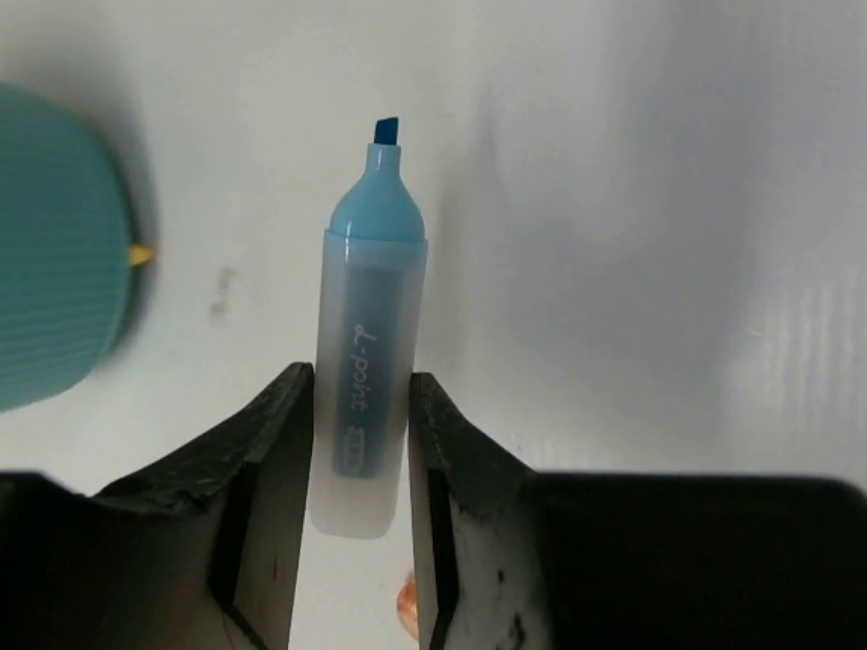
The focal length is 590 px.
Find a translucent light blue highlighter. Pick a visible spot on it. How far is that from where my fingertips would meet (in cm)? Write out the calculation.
Where the fingertips would meet: at (360, 384), depth ≈ 14.9 cm
Translucent light blue highlighter: at (376, 248), depth ≈ 13.0 cm
Ahead = object depth − fingertip depth = 13.0 − 14.9 = -1.9 cm
Right of the fingertips ≈ 0.4 cm
Down from the fingertips ≈ -3.2 cm
Straight-line distance = √(ahead² + right² + down²) = √((-1.9)² + 0.4² + (-3.2)²) = 3.7 cm
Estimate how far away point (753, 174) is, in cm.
16.4
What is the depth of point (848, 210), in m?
0.156
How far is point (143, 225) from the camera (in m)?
0.271
